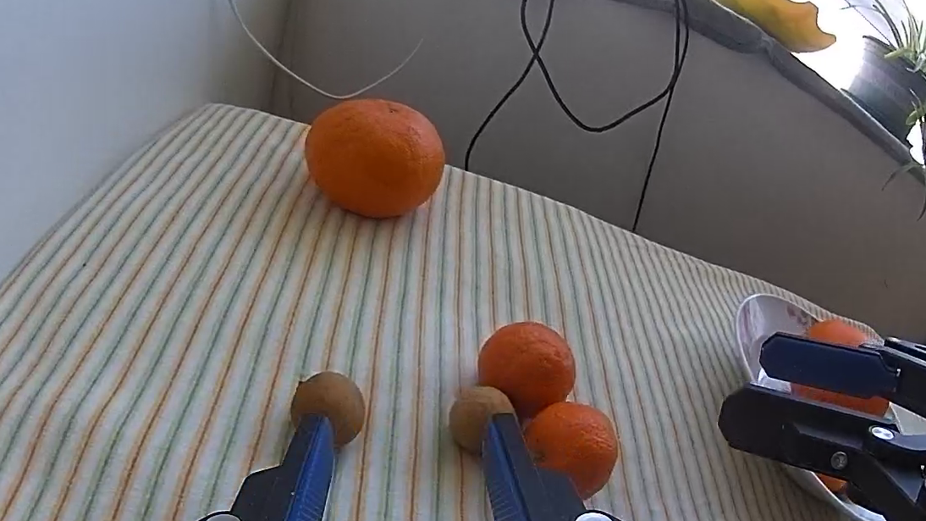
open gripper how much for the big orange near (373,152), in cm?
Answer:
The big orange near (373,152): about 7.0 centimeters.
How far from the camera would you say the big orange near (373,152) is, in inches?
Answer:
Maybe 9.6 inches.
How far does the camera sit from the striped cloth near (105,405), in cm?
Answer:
Roughly 15.1 centimeters from the viewpoint.
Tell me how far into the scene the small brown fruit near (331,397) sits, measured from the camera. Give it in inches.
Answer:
That's 6.3 inches.
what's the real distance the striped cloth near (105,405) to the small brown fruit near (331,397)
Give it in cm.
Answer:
Roughly 7.8 centimeters.
